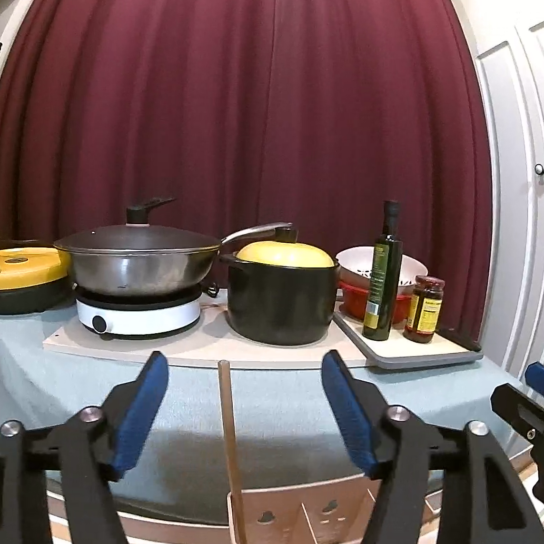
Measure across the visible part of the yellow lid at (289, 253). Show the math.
Actual size ≈ 17.2 cm
Edges: (240, 250), (331, 257)
Size in the image = √((331 − 240)² + (257 − 250)²) = 91 px
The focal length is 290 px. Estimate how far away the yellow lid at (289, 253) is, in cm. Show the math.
Distance = focal length × actual size ÷ size in the image = 290 × 17.2 ÷ 91 = 54.8 cm
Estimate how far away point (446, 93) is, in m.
0.646
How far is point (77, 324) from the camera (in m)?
0.511
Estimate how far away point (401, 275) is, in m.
0.682
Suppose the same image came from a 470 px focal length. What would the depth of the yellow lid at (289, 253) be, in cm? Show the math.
Distance = focal length × actual size ÷ size in the image = 470 × 17.2 ÷ 91 = 88.8 cm
